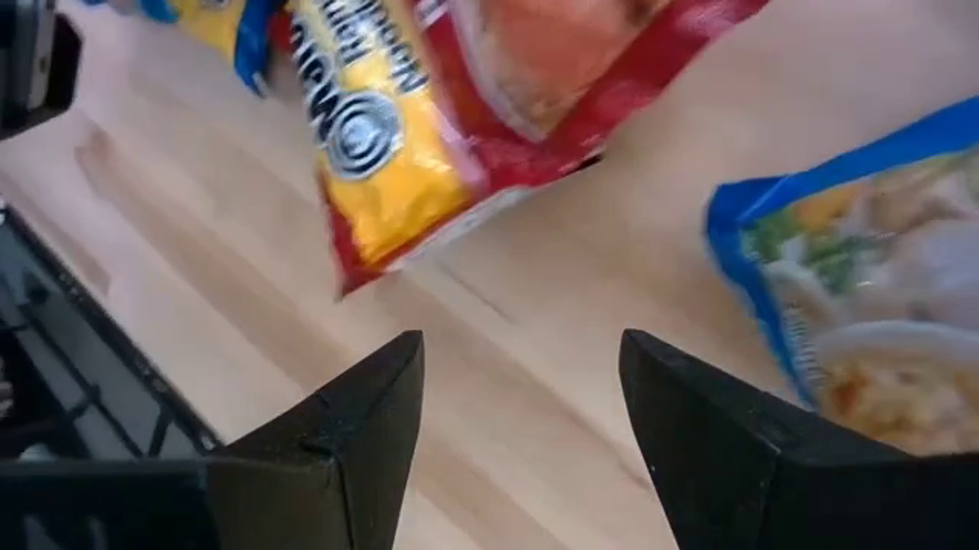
1. What's the hand-relative offset to the blue packet seen at (845, 237)?
Right: 6.1 cm, up: 2.8 cm, back: 0.1 cm
2. To center the red-marked Maruchan packet seen at (470, 92) on the gripper's axis, what sideways and vertical motion is required?
Left: 1.5 cm, up: 5.4 cm
3. Looking down the gripper's axis, how far ahead of the tips is the red-marked Maruchan packet seen at (470, 92)?
4.2 cm
